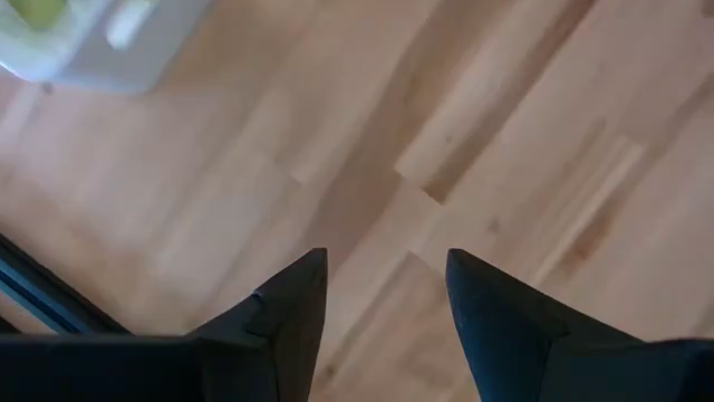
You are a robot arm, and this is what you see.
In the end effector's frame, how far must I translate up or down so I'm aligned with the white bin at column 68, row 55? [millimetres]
Up 65 mm.
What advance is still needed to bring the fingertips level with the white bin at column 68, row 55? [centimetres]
10.4 cm.
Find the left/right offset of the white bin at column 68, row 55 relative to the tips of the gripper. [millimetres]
Left 162 mm.
